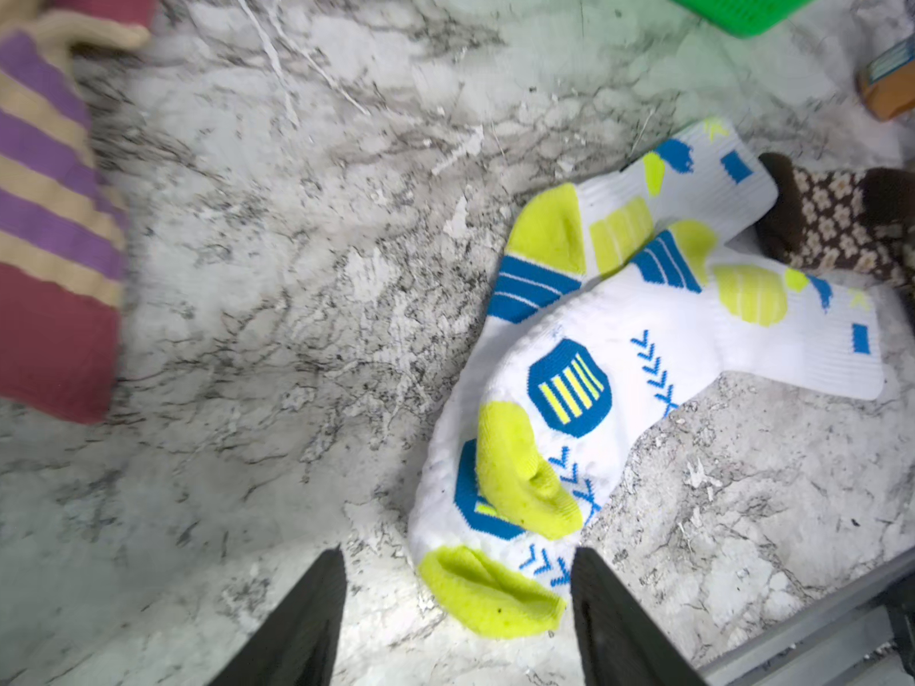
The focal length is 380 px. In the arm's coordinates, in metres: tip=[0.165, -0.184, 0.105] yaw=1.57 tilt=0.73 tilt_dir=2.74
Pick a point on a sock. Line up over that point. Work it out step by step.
Sock: at (494, 573)
Where the gripper would land: (386, 501)
Gap right in the image ≈ 0.046 m
Gap up in the image ≈ -0.028 m
Image right, in the arm's axes = (cos(yaw), sin(yaw)) = (cos(1.57), sin(1.57)) = (0.001, 1.000)
Image up, in the arm's axes = (-sin(yaw), cos(yaw)) = (-1.000, 0.001)
Move = gap right × image right + gap up × image up = 0.046 × (0.001, 1.000) + (-0.028) × (-1.000, 0.001) = (0.028, 0.046) m
Goal = tip + move = (0.165, -0.184) + (0.028, 0.046) = (0.193, -0.138) m
Length of the move = √(0.028² + 0.046²) = 0.054 m
Lined up already (within 0.02 m)? 0.054 ≥ 0.02, so no
